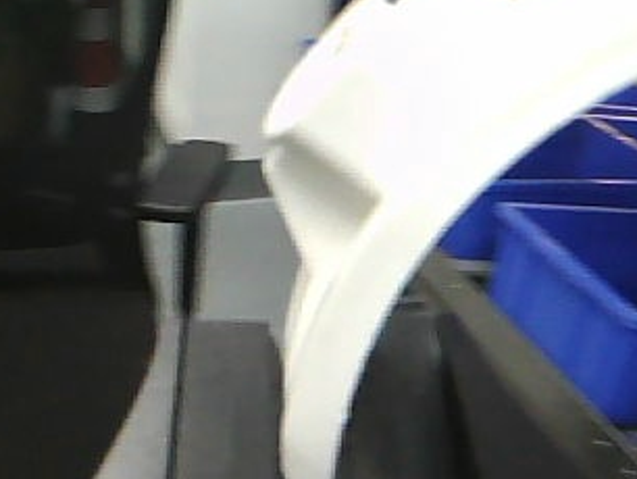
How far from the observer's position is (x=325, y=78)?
0.337ft

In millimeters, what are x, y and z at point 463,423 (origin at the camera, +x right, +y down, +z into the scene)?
(12, 15, 90)

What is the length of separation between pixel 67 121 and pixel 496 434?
1451mm

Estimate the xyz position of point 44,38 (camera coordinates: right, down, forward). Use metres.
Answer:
(-0.394, -0.288, 1.456)

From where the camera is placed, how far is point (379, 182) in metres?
0.092

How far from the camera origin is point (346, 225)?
9.7 cm

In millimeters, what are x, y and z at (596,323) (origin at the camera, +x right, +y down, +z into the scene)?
(295, 88, 1122)

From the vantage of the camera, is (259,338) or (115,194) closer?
(259,338)

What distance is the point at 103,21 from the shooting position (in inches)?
57.23

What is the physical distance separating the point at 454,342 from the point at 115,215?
1494 mm

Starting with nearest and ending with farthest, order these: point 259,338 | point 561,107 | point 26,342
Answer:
point 561,107 < point 259,338 < point 26,342

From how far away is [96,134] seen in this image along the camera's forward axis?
150.6cm

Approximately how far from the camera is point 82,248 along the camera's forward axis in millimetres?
1555

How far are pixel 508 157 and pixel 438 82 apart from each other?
0.033 feet

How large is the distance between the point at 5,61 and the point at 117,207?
273mm

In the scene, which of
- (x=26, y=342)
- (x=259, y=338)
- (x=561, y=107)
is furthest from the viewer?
(x=26, y=342)

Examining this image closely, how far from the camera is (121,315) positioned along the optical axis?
1.456 m

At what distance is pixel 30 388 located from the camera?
1302 mm

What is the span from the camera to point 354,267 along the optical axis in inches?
3.48

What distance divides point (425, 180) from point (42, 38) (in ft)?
4.774

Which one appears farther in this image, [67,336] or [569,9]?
[67,336]

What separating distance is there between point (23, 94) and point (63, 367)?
0.414 m
